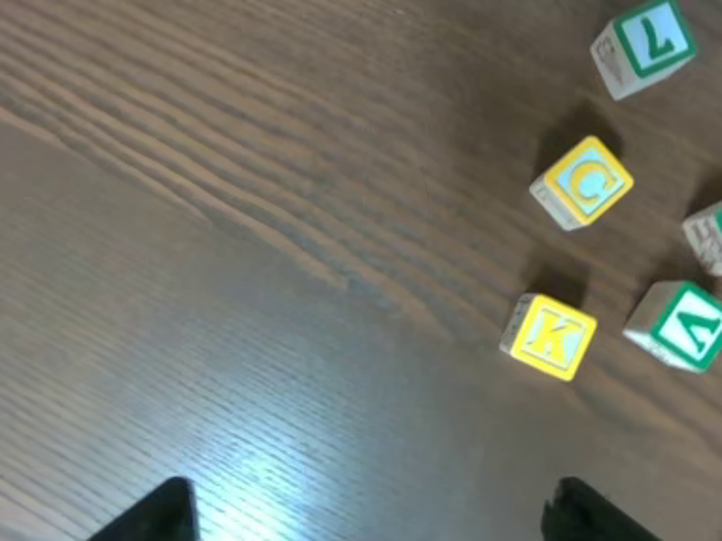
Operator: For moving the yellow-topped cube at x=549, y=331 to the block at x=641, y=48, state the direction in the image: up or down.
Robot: Up
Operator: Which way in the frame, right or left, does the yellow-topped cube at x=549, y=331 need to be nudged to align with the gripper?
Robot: Left
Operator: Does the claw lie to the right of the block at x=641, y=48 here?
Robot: No
